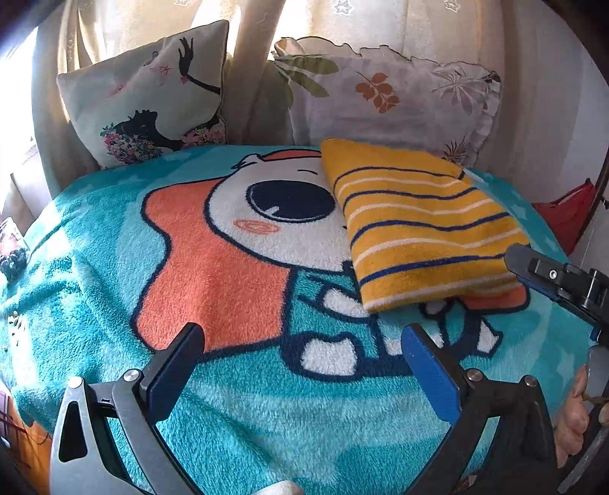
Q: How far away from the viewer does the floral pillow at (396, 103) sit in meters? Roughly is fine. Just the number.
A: 0.33
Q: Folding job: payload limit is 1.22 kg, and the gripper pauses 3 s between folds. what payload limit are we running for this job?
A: 1.22 kg
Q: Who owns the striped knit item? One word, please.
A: Unknown
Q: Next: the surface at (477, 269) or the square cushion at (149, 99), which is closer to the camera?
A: surface at (477, 269)
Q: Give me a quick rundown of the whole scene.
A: A teal fleece blanket with a big cartoon character covers a bed-like surface, and a folded yellow striped garment lies on it. Two patterned pillows sit at the back against light curtains. Dark gripper jaws show at the bottom, with another gripper-like device and part of a hand on the right.
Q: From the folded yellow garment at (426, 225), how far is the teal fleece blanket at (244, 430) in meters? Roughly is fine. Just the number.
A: 0.21
